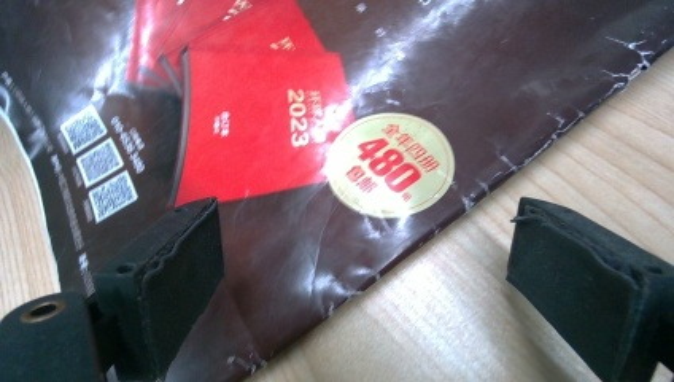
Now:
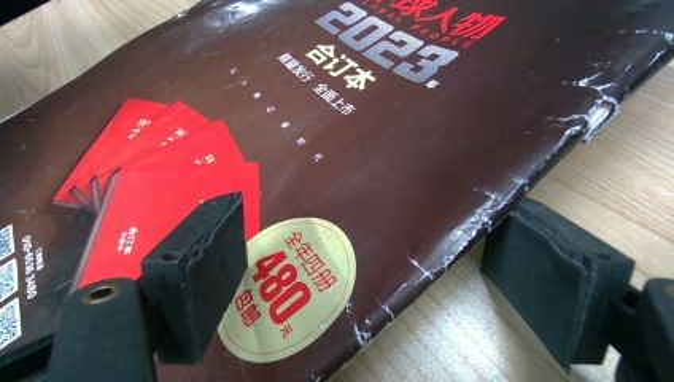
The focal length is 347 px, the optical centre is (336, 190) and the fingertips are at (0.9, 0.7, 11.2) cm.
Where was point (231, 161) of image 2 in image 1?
[310, 49]
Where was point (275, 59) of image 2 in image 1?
out of view
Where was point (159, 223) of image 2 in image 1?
[250, 109]
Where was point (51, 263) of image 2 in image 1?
[152, 143]
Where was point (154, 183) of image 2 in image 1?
[233, 68]
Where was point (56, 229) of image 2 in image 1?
[144, 111]
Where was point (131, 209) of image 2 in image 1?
[216, 94]
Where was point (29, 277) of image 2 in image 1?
[132, 155]
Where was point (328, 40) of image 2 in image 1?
out of view
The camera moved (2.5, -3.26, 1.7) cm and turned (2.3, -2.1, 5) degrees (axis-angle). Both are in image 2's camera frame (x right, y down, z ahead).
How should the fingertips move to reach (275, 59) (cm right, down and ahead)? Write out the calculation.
In image 1: out of view, so can't triangulate
Depth by eye ~ 16.5 cm
Right of the camera = (x - centre x) * depth / focal length = (275 - 336) * 16.5 / 347 = -2.9 cm
Down from the camera = (y - centre y) * depth / focal length = (59 - 190) * 16.5 / 347 = -6.2 cm
From the fingertips = (right, down, depth) - fingertips = (-2.9, -6.2, 16.5) - (0.9, 0.7, 11.2) = (-3.8, -6.9, 5.3) cm
Would the fingertips close on that exact spot? no
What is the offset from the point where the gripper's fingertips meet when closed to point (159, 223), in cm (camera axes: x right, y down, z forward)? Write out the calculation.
In image 1: (250, 109)
Lens distortion: small
Corrected for the turn = (250, 109) rotated by (-2.3, 2.1, -5) degrees = (258, 131)
Shift in x = 258 - 159 = 99 px
Pixels from centre = 258 - 336 = -78 px
Depth = (focal length * move right - pixels from centre * move ahead) / shift = (347 * 2.5 - (-78) * 1.7) / 99 = (867.5 - (-132.6)) / 99 = 1000.1 / 99 = 10.1 cm
Right of the camera = (x - centre x) * depth / focal length = (159 - 336) * 10.1 / 347 = -5.2 cm
Down from the camera = (y - centre y) * depth / focal length = (223 - 190) * 10.1 / 347 = 1.0 cm
From the fingertips = (right, down, depth) - fingertips = (-5.2, 1.0, 10.1) - (0.9, 0.7, 11.2) = (-6.1, 0.3, -1.1) cm
Would the fingertips close on that exact spot? no
